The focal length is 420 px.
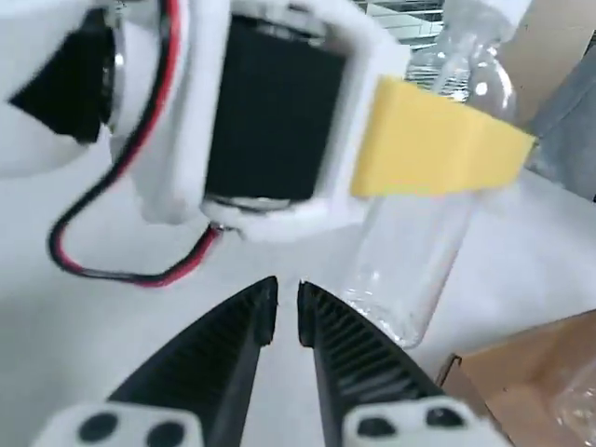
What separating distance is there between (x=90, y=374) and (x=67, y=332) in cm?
4.1

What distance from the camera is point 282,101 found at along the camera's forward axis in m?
0.084

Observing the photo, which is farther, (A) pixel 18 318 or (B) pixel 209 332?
(A) pixel 18 318

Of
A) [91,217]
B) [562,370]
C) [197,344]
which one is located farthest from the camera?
[91,217]

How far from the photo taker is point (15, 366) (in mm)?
251

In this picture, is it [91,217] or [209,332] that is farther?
[91,217]

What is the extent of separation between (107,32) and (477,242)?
1.290ft

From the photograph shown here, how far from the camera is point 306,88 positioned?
8.5cm

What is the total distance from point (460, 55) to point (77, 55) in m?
0.107

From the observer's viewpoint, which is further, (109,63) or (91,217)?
(91,217)

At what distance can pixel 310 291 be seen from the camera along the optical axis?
13.2cm

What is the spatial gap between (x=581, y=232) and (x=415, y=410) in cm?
45.8

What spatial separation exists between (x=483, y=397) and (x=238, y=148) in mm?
239

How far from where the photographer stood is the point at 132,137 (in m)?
0.086

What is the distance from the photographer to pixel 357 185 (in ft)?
0.311

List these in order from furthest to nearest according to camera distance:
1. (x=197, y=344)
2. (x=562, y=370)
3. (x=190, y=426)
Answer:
1. (x=562, y=370)
2. (x=197, y=344)
3. (x=190, y=426)

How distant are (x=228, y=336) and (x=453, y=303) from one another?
27.4 centimetres

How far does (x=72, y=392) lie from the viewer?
0.241 meters

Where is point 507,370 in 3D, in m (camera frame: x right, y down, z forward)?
(0.117, 0.085, 0.245)

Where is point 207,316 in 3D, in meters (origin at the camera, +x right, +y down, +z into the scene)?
(-0.027, 0.025, 0.112)

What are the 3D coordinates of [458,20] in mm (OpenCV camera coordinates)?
(47, -63, 130)

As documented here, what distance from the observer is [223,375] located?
91 millimetres

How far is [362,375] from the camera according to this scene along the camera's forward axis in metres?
0.092
